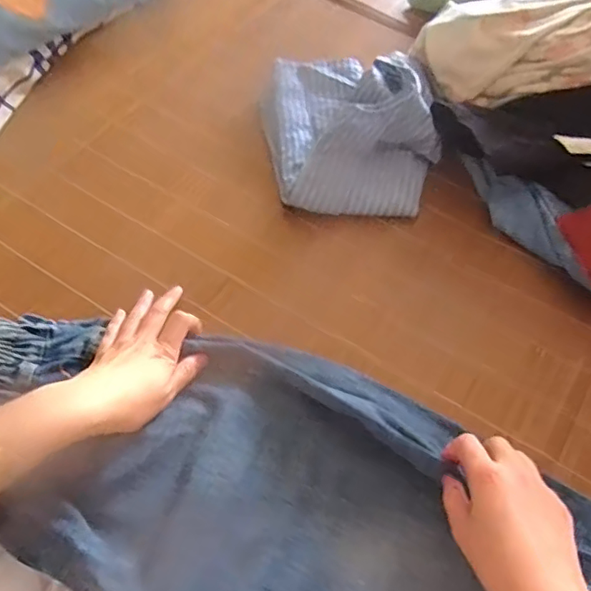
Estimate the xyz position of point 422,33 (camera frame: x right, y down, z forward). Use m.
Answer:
(0.154, -0.316, 0.669)

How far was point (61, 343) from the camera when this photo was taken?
47.1cm

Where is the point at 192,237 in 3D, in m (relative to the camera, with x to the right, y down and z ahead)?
(-0.109, -0.061, 0.585)

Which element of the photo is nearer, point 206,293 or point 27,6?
point 206,293

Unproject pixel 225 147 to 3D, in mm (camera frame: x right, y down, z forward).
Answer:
(-82, -174, 650)

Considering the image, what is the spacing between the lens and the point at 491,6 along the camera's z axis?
64.7cm

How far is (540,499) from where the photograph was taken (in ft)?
1.20

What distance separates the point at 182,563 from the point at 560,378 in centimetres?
36.2

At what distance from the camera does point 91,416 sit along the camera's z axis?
38.9cm

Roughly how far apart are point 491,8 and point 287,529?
60.8cm

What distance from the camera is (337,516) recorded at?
42.8 cm

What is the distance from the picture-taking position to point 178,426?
44.5 cm

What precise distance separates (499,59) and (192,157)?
0.36 metres

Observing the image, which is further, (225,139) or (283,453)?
(225,139)

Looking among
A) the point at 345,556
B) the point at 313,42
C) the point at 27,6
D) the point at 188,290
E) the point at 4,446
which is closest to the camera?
the point at 4,446

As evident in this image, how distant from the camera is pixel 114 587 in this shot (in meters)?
0.38

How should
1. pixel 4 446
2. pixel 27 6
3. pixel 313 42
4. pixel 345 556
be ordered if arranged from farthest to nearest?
1. pixel 313 42
2. pixel 27 6
3. pixel 345 556
4. pixel 4 446

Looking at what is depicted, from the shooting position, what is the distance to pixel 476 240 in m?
0.59

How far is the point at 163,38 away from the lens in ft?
2.38

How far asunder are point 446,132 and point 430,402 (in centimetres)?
31.6

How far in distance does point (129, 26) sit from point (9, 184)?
0.29 m

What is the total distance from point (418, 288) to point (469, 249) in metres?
0.07

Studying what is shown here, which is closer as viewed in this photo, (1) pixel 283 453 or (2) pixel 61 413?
(2) pixel 61 413
